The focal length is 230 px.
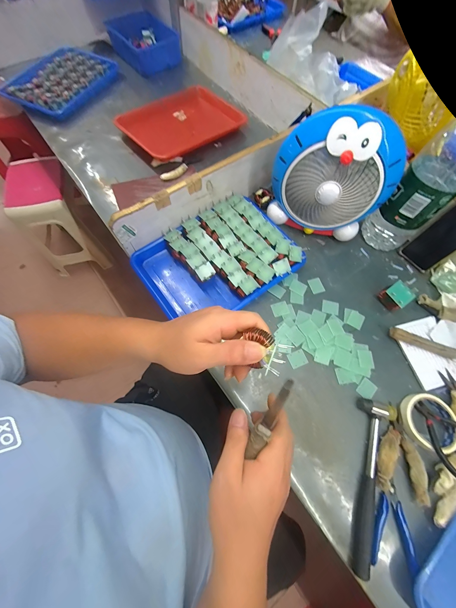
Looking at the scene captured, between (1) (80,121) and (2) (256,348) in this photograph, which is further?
(1) (80,121)

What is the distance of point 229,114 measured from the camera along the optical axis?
0.820m

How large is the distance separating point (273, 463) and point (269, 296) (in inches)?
13.20

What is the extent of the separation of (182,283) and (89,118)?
0.714 meters

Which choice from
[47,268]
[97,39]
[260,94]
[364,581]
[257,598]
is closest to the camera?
[257,598]

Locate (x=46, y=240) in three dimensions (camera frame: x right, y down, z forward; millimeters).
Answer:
(-1004, -352, 1293)

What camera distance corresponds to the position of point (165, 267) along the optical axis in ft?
1.761

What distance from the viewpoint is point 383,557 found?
0.365 meters

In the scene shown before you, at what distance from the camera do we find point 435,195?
0.430 meters

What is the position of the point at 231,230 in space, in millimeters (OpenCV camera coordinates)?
(8, -169, 536)

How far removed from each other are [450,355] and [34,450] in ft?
2.143

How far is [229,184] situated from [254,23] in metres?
1.108

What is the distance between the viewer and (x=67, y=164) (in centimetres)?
66.2

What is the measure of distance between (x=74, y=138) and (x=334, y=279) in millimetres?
878

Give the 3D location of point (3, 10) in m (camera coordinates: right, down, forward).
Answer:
(-0.807, -1.055, 0.841)

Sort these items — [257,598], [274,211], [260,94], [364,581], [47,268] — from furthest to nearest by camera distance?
[47,268] > [260,94] > [274,211] > [364,581] > [257,598]

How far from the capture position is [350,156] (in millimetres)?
402

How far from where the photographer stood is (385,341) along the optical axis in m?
0.492

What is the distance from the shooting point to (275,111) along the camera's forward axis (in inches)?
29.23

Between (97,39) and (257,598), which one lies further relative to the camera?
(97,39)

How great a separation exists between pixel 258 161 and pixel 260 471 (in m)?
0.607

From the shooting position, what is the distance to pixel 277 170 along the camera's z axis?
1.590 ft

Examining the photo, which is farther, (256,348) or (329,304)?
(329,304)
